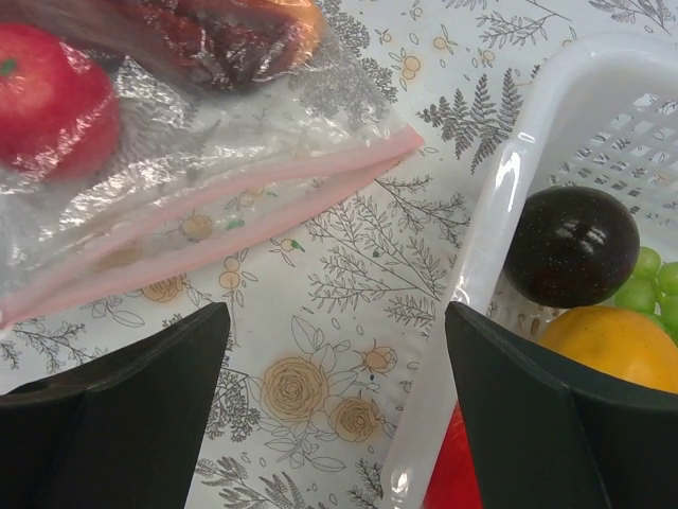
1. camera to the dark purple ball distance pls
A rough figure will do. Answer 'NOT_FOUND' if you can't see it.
approx. 20 cm
